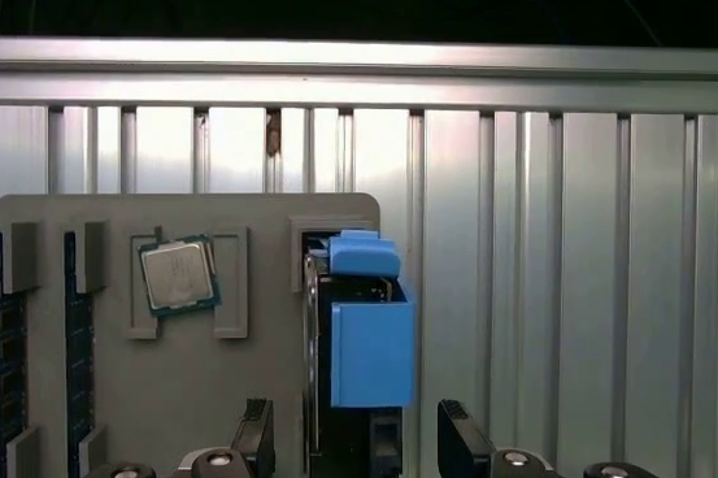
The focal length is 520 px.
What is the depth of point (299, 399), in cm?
28.0
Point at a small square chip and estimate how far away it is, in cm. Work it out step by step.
Pixel: (179, 272)
Opposite edges: (173, 241), (187, 311)
Apparent span = √((187 - 173)² + (311 - 241)²) = 71 px
Physical span ≈ 3.7 cm
Depth = focal length · physical span / apparent span = 520 · 3.7 / 71 = 27.1 cm
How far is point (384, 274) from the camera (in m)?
0.125
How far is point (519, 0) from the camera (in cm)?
101.5
